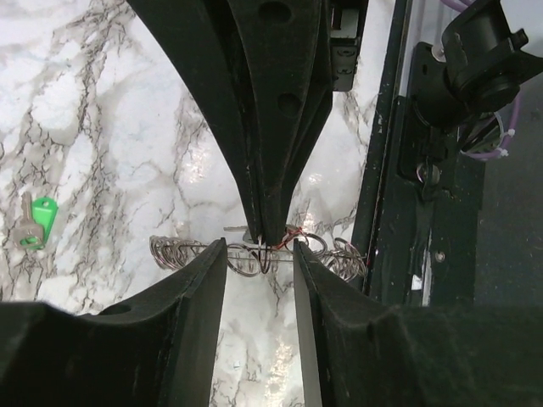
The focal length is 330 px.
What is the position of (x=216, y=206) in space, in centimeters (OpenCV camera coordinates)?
(-5.8, -0.1, 34.1)

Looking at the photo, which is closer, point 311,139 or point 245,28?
point 245,28

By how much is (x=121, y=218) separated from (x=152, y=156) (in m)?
0.070

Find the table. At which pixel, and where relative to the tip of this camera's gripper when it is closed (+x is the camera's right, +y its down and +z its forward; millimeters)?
[102, 127], offset (-170, -101, 189)

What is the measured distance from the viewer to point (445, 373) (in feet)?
0.097

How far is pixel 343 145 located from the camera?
1.271 feet

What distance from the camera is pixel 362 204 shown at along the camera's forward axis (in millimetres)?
378

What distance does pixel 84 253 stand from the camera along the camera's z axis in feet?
1.004

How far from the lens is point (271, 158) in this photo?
12.6 centimetres

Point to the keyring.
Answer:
(31, 235)

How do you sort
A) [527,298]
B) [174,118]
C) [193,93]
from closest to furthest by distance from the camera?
[193,93] → [174,118] → [527,298]

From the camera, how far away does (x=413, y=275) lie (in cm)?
36.2

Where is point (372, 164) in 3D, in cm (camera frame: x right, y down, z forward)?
(11.6, -5.0, 39.1)

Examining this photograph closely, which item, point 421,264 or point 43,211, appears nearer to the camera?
point 43,211

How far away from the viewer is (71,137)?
330 millimetres

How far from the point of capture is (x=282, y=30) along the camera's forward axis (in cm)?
8.3

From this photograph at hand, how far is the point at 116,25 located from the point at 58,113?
0.405 feet

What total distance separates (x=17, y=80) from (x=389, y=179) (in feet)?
1.352

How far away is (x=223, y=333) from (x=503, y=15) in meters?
0.369
